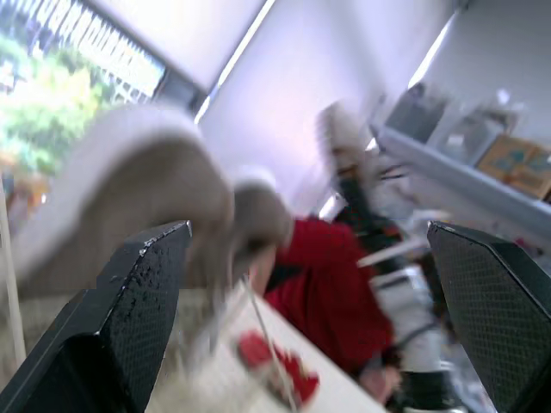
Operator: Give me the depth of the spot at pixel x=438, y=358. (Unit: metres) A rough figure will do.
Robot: The depth is 0.37 metres.
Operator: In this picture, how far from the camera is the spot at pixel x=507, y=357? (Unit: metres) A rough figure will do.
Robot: 0.07 metres or so.
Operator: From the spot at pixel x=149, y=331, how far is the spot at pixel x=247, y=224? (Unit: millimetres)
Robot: ~222 millimetres
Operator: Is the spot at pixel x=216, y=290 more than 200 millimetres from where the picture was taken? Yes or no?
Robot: Yes
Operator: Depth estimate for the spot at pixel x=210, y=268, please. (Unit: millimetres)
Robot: 292 millimetres, roughly.
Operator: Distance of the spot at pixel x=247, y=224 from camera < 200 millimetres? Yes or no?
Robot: No
